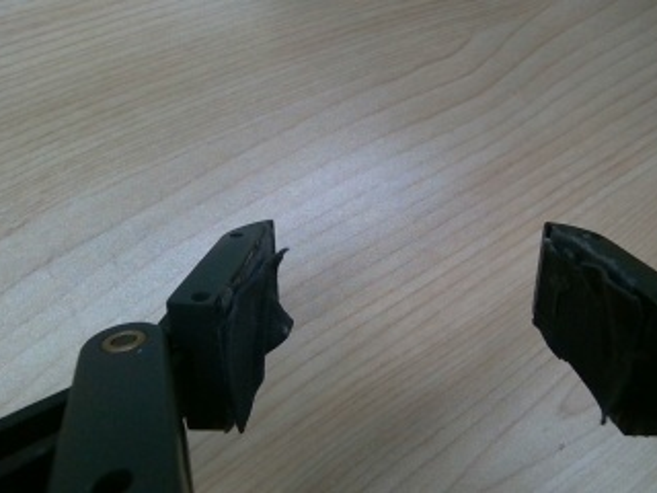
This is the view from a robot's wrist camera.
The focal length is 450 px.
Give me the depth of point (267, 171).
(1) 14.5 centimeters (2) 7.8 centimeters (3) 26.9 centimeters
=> 1
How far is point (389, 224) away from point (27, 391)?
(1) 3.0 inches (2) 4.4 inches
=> 2
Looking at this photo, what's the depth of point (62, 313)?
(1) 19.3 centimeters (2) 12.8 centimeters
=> 2
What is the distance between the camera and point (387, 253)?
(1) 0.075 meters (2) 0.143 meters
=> 2
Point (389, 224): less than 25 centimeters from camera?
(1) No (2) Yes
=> 2
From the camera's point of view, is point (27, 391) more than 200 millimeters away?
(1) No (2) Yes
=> 1
